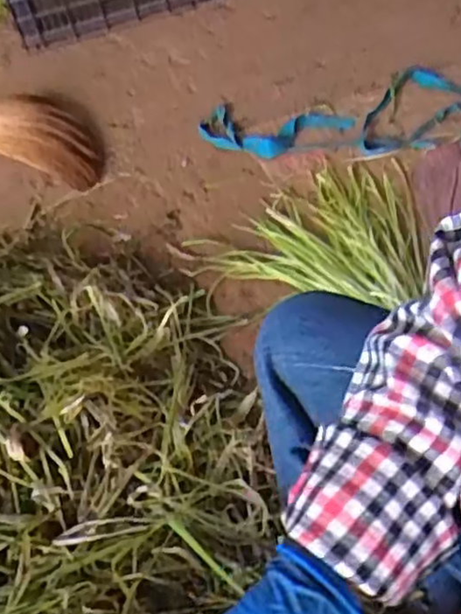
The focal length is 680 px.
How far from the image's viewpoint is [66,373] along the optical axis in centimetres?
90.4

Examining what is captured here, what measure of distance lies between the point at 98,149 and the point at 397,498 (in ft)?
3.568

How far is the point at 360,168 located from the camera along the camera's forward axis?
3.996 ft

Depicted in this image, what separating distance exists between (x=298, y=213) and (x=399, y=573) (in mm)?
843

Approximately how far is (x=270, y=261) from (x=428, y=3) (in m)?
0.841

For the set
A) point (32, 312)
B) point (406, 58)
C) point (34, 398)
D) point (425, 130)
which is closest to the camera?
point (34, 398)

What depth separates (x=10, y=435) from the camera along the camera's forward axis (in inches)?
31.99

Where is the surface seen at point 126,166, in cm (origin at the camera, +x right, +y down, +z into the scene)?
(-19.3, -26.1, 128.9)

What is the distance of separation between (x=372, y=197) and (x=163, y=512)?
0.656 meters

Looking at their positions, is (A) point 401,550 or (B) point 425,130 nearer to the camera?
(A) point 401,550

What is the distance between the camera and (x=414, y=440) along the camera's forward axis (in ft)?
1.240

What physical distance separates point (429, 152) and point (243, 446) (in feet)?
2.094

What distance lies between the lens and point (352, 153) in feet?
4.092

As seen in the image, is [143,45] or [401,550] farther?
[143,45]

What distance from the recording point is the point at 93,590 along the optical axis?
2.137ft

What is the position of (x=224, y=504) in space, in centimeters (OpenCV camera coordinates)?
(-0.7, 23.5, 80.8)

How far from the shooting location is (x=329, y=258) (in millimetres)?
1065

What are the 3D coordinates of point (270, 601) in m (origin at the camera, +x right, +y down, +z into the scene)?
(0.020, 0.150, 0.342)

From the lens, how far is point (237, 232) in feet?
3.797

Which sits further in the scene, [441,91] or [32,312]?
[441,91]

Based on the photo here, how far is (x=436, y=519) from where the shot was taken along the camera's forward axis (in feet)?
1.228

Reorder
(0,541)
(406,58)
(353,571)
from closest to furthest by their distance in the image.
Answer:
(353,571)
(0,541)
(406,58)

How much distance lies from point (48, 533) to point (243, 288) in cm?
47.0
